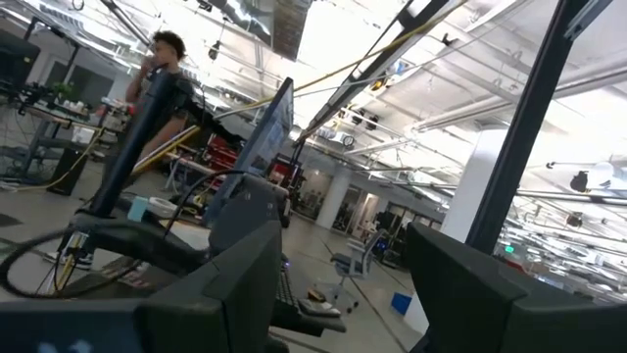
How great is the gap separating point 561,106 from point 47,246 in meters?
4.869

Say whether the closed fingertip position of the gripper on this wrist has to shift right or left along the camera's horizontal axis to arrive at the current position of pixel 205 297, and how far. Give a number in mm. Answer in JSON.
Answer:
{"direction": "left", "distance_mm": 31}

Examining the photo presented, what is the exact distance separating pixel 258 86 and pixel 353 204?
8.005ft

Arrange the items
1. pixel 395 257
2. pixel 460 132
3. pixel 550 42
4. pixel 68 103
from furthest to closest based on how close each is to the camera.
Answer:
pixel 395 257 → pixel 460 132 → pixel 68 103 → pixel 550 42

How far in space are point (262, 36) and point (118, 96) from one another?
2391mm

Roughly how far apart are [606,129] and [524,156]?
3889 mm

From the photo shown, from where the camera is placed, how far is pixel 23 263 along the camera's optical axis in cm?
211.3

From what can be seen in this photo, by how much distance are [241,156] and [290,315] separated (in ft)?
1.468

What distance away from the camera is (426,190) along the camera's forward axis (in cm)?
533.7

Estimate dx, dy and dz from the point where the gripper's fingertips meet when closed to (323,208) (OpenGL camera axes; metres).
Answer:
(0.115, -0.466, -5.223)

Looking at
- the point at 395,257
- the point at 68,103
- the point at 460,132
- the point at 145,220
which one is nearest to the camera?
the point at 145,220

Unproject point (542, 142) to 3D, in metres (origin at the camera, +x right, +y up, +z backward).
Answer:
(2.796, 0.454, -3.886)

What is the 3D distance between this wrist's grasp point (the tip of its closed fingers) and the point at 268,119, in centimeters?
71.4

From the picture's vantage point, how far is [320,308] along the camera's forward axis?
979 mm

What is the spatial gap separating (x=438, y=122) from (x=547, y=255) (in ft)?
8.343

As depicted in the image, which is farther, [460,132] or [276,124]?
[460,132]

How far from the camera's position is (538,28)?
8.119 ft

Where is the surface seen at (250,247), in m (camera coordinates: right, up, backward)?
(-0.017, -0.018, -0.084)

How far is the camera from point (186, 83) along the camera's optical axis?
32.72 inches

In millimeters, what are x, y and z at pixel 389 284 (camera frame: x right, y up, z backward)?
(1193, -1720, -5167)

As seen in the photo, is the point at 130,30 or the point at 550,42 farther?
the point at 130,30

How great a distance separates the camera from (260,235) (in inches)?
3.64

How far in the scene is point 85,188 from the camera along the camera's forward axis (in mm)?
3917

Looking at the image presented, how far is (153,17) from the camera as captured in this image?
4.493 meters

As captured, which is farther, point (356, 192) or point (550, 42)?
point (356, 192)

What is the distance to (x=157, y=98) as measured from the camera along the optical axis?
2.573 ft

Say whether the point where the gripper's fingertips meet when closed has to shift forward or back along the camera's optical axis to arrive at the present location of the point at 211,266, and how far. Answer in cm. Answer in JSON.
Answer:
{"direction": "back", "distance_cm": 3.7}
